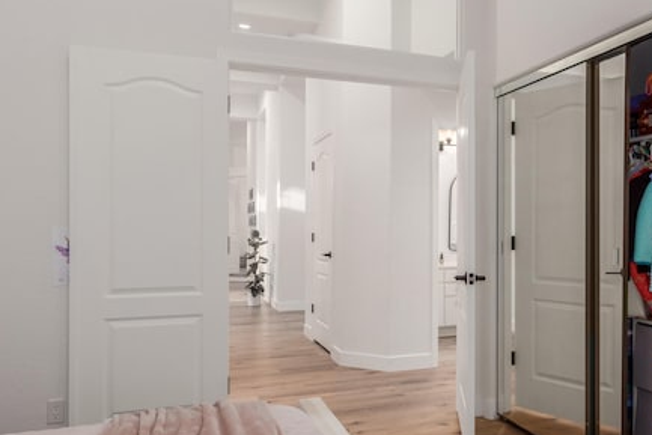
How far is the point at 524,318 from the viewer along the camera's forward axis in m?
3.01

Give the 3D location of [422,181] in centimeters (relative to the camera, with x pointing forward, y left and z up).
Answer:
(450, -84, 31)

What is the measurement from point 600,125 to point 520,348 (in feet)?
4.50

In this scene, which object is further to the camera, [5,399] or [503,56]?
[503,56]

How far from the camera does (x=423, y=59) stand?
10.9ft

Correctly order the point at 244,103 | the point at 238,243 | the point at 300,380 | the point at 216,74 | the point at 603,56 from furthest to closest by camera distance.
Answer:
the point at 238,243 → the point at 244,103 → the point at 300,380 → the point at 216,74 → the point at 603,56

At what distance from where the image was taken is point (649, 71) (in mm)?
2747

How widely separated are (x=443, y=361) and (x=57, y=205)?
3382mm

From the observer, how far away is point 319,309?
5444 millimetres

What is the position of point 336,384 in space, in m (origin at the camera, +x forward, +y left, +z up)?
(4.02, -0.09, -1.30)

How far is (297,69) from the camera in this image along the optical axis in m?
3.10

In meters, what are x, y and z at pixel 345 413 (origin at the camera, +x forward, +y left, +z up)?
(3.38, -0.13, -1.29)

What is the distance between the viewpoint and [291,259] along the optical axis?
7619 millimetres

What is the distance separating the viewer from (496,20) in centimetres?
331

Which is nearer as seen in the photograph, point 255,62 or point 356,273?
point 255,62

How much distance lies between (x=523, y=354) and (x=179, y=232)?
2.09 m

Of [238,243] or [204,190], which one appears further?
[238,243]

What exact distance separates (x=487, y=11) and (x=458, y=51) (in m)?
0.32

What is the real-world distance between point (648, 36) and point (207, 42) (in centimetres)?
218

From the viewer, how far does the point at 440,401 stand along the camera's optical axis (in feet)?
11.8

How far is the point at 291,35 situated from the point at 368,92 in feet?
4.79

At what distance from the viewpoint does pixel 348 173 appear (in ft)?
15.7

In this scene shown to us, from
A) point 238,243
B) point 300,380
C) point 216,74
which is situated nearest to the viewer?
point 216,74
